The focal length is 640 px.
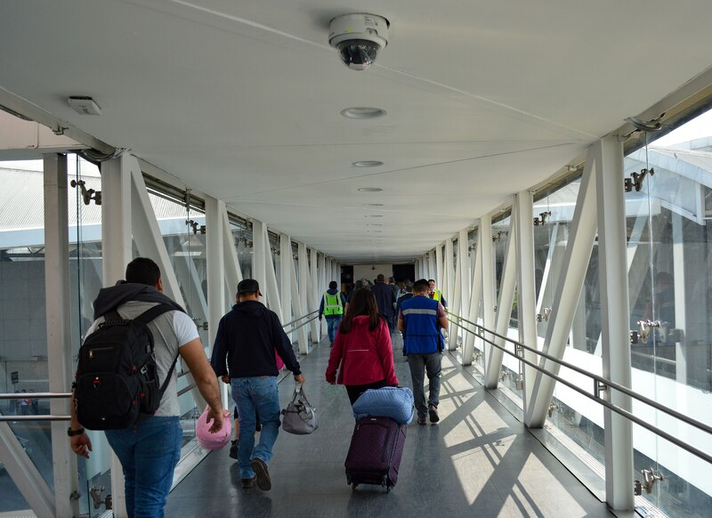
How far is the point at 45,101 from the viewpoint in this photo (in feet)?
9.48

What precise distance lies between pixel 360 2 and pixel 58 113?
6.02 ft

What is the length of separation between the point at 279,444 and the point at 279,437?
0.22 metres

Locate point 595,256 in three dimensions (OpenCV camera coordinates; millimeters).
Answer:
(1736, -16, 4652)

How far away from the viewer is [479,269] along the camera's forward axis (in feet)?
32.2

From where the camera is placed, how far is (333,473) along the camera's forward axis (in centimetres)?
459

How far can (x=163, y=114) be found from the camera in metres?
3.24

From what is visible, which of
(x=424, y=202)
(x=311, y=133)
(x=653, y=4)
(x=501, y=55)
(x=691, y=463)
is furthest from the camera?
(x=424, y=202)

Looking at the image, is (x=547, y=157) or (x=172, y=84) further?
(x=547, y=157)

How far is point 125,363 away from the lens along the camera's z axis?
2334 millimetres

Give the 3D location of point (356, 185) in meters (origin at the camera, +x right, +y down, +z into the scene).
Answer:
(0.00, -0.66, 5.77)

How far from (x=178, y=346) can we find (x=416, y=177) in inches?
129

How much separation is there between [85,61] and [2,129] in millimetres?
1590

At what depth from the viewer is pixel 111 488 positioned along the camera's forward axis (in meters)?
3.99

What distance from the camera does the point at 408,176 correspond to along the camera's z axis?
5.37 m

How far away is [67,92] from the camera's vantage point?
278 cm

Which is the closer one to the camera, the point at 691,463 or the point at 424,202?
the point at 691,463

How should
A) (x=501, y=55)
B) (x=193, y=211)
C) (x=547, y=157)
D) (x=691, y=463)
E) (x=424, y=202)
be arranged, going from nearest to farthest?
(x=501, y=55), (x=691, y=463), (x=547, y=157), (x=193, y=211), (x=424, y=202)

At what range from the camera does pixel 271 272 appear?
9242 mm

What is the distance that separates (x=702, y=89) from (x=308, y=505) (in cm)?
315

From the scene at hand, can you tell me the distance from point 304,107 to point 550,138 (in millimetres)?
1675

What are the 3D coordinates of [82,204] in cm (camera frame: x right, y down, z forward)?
(-168, -34, 394)

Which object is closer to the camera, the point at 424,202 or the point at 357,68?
the point at 357,68
